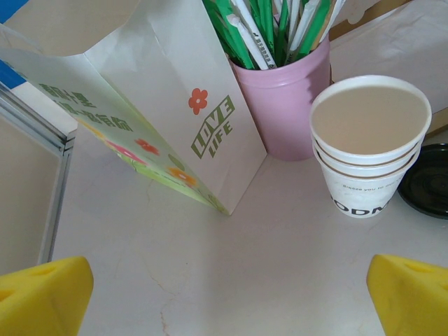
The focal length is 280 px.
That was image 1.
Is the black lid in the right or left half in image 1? right
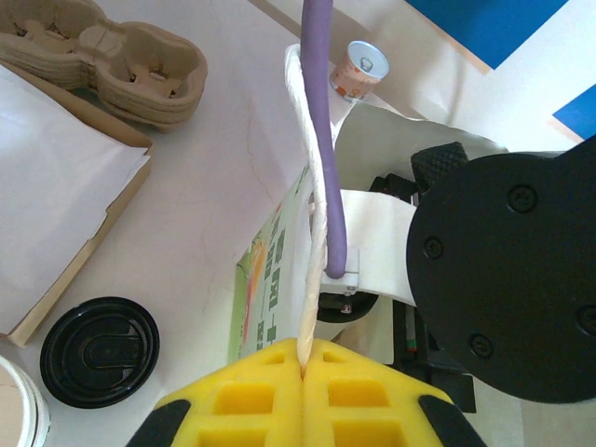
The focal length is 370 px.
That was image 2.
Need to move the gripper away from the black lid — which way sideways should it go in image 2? right
